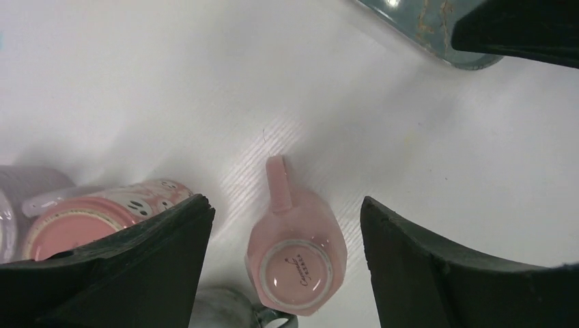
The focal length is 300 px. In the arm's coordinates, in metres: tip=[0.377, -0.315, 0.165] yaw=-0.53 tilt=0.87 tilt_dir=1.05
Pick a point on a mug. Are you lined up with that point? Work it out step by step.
Mug: pixel (285, 205)
Where the gripper would land if lowered straight down: (290, 185)
Error right in the picture ≈ -0.003 m
Error up in the picture ≈ -0.013 m
Picture right, in the arm's axes = (cos(yaw), sin(yaw)) = (cos(-0.53), sin(-0.53)) = (0.863, -0.506)
Picture up, in the arm's axes = (-sin(yaw), cos(yaw)) = (0.506, 0.863)
Move = error right × picture right + error up × picture up = -0.003 × (0.863, -0.506) + (-0.013) × (0.506, 0.863) = (-0.009, -0.010) m
New position = tip + move = (0.377, -0.315) + (-0.009, -0.010) = (0.368, -0.325) m
Length of the move = √((-0.009)² + (-0.010)²) = 0.013 m
Lined up (within 0.02 m)? 0.013 < 0.02, so yes
